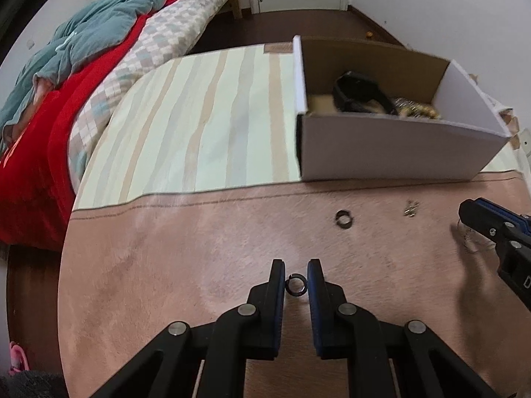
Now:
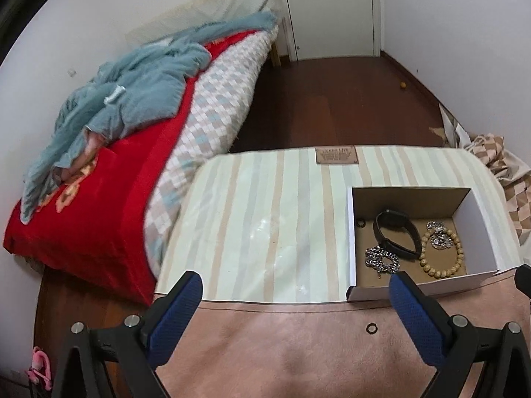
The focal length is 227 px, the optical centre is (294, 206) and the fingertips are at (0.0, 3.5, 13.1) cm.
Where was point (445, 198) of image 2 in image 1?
[421, 70]
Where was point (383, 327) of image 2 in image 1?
[362, 218]
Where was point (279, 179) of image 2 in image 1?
[220, 68]
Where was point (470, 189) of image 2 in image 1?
[451, 62]
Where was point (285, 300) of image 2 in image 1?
[212, 184]
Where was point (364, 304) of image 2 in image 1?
[328, 185]
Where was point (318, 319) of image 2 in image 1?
[258, 208]
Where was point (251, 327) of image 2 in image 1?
[165, 228]
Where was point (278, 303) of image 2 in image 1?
[203, 190]
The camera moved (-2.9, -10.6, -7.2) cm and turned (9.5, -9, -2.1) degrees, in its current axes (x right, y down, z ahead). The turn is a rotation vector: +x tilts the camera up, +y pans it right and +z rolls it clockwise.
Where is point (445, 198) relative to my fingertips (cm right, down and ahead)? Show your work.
In image 1: (421, 70)
Lens distortion: too large to triangulate
Depth by eye ≈ 25.7 cm
Right of the camera ≈ 20.4 cm
Down from the camera ≈ -1.1 cm
Offset = (right, down, depth) - fingertips = (20.4, -1.1, 25.7) - (0.0, 3.5, 13.1) = (20.4, -4.6, 12.6) cm
Would the fingertips close on that exact spot? no
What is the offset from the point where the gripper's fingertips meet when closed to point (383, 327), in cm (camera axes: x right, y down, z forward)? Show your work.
In image 1: (362, 218)
Lens distortion: too large to triangulate
Depth by eye ≈ 22.6 cm
Right of the camera ≈ 10.6 cm
Down from the camera ≈ 14.4 cm
Offset = (right, down, depth) - fingertips = (10.6, 14.4, 22.6) - (0.0, 3.5, 13.1) = (10.6, 10.9, 9.5) cm
Would the fingertips close on that exact spot? no
